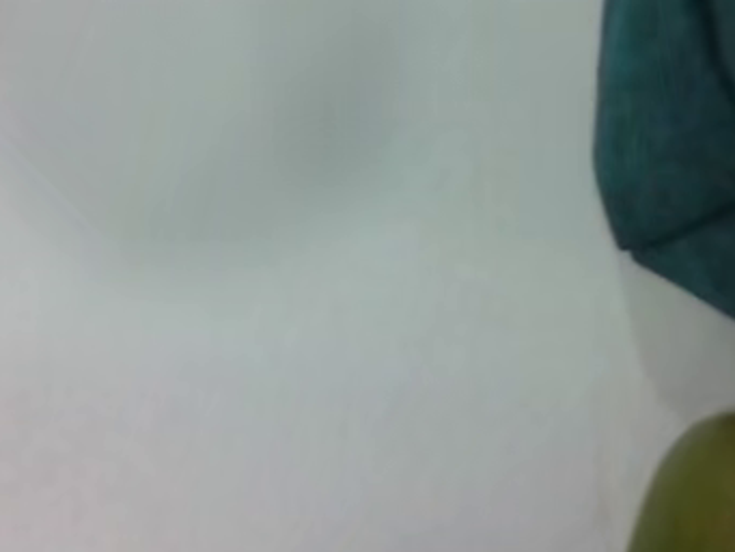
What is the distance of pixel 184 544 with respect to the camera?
0.221 meters

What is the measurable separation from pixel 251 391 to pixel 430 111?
58 mm

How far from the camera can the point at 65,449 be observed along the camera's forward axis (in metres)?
0.224

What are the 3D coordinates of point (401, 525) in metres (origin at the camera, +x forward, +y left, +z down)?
(0.219, -0.006, 0.041)

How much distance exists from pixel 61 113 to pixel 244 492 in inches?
2.92

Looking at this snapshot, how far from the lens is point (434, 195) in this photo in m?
0.226

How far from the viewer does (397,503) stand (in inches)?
8.66

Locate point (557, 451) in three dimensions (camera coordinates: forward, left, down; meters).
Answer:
(0.219, -0.032, 0.029)

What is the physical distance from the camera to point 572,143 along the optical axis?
0.226 m

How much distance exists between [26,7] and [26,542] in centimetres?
9.4

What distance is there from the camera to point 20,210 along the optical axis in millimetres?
230

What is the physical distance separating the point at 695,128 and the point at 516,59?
0.093m

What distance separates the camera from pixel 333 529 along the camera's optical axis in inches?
8.66

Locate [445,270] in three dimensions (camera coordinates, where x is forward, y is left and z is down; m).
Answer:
(0.225, -0.013, -0.001)

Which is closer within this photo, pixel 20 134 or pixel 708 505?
pixel 708 505

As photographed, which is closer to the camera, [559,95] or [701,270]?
[701,270]

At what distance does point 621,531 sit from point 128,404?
8.5 cm

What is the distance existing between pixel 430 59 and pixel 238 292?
0.175 ft

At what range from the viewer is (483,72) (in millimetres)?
229

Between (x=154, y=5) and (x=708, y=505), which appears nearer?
(x=708, y=505)

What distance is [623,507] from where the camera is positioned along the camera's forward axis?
0.714ft
